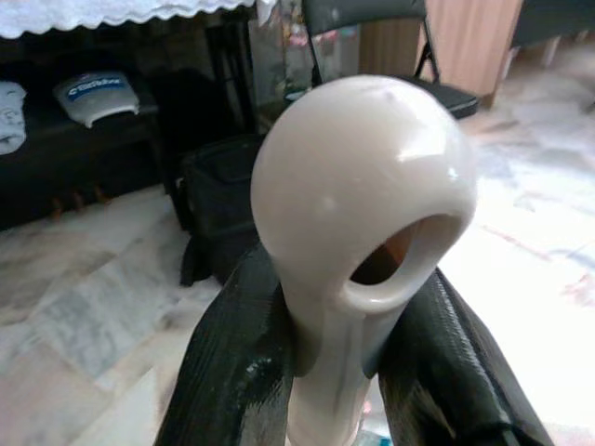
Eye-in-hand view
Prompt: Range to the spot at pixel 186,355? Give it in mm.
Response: The depth is 65 mm.

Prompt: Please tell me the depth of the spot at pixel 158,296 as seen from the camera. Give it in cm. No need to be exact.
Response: Depth: 105 cm.

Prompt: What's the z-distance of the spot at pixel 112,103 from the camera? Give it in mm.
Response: About 933 mm.

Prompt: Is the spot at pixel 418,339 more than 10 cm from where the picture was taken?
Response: no

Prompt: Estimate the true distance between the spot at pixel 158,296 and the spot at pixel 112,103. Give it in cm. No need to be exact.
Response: Close to 52 cm.

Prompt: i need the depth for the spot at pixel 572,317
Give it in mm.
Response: It's roughly 943 mm from the lens.

